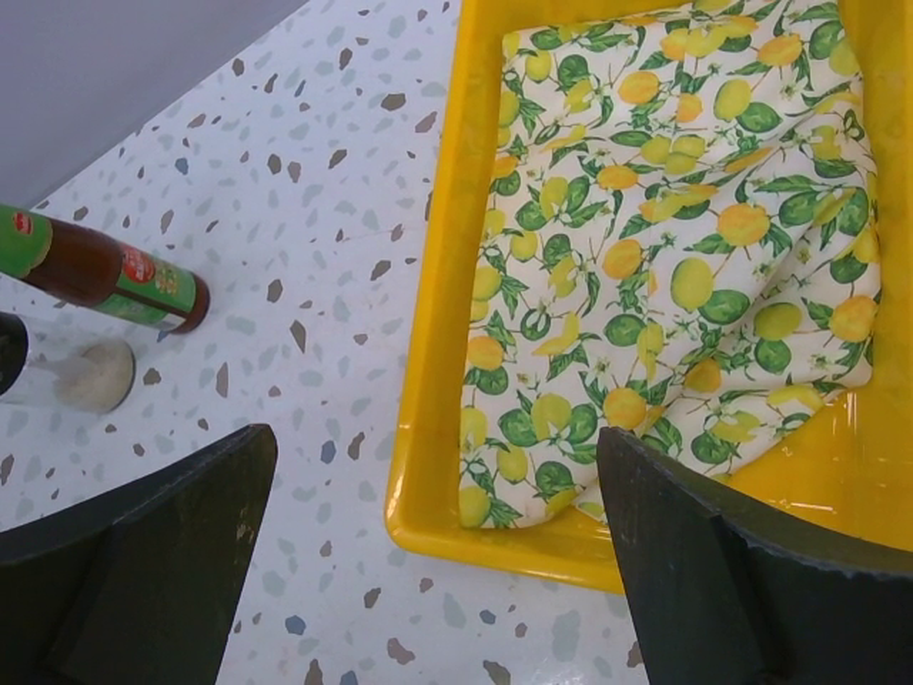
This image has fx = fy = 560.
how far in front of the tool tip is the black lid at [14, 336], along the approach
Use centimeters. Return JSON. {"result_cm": 17.7}
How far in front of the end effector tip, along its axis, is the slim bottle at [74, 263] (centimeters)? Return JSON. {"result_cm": 19.2}
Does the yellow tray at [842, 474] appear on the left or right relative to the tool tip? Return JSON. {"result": "right"}
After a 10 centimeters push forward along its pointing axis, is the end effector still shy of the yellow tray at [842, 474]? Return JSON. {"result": false}
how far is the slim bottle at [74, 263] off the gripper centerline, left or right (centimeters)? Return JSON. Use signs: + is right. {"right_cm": -23.7}
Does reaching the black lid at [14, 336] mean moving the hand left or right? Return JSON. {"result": "left"}
